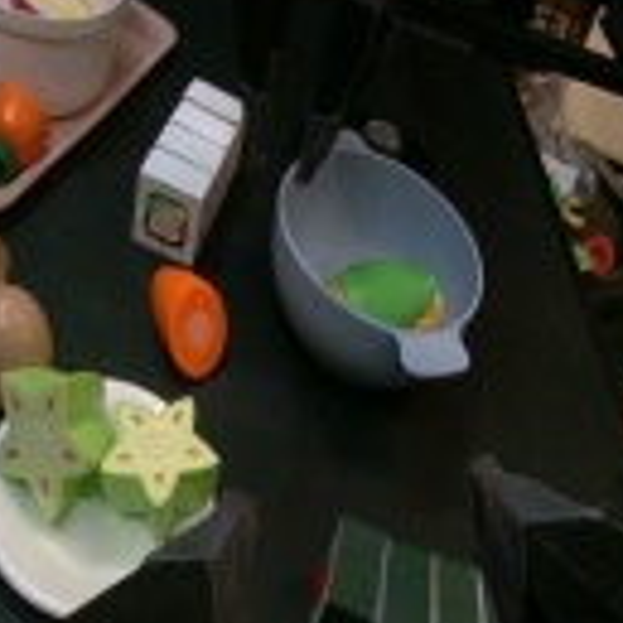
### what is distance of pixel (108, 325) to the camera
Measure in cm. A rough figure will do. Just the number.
43

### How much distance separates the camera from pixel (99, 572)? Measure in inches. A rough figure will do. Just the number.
13

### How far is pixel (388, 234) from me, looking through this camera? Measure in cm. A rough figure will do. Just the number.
52

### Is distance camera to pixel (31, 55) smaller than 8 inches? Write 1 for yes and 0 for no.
0

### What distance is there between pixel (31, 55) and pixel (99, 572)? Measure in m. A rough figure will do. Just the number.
0.27

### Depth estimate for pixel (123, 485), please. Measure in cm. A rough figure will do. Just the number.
34

